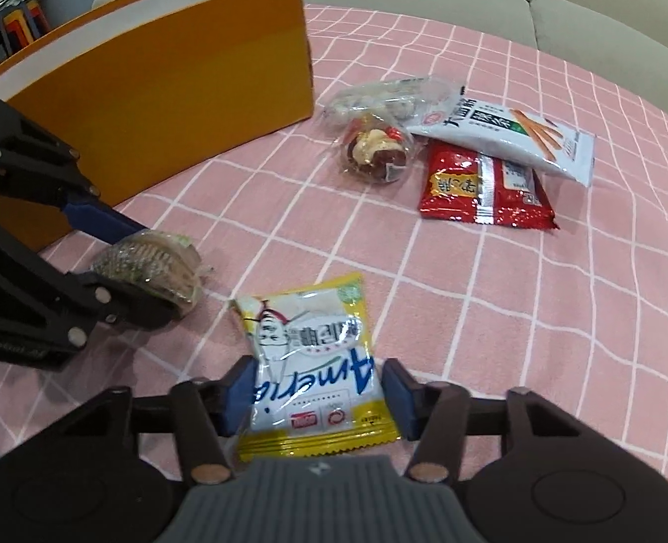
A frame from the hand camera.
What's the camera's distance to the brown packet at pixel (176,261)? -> about 6.3 inches
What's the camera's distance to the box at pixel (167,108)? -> about 8.0 inches
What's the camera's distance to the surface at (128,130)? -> about 7.8 inches
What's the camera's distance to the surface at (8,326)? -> about 3.0 inches
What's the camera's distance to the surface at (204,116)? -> about 8.8 inches
